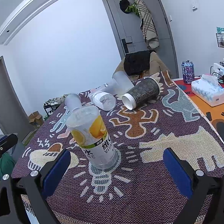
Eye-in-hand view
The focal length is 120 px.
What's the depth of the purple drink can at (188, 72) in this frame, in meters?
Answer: 0.465 m
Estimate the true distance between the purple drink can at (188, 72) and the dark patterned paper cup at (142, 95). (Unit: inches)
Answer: 12.1 in
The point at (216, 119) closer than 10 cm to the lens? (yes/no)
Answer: no
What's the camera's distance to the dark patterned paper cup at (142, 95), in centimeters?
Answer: 40.6 cm
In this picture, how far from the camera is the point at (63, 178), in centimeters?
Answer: 24.0 cm
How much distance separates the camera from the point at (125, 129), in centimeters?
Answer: 35.0 cm
